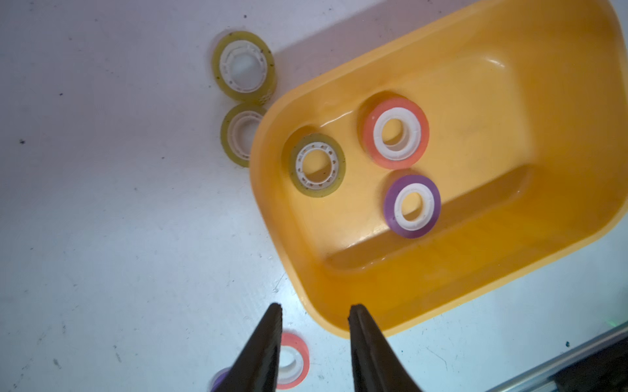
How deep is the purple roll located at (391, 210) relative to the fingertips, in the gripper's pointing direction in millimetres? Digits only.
108
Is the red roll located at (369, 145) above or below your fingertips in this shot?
above
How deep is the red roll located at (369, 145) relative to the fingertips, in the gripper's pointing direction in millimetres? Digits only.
116
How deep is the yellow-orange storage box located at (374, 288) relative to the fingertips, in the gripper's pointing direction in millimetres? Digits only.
73
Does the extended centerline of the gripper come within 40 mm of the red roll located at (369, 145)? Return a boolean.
false
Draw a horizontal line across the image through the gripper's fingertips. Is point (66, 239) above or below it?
above
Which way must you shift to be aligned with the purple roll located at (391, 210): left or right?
right
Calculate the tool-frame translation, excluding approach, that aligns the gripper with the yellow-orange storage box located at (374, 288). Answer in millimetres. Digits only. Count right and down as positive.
[53, 67]
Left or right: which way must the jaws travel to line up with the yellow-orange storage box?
right
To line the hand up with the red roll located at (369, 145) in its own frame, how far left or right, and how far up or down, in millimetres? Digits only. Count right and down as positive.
[46, -39]
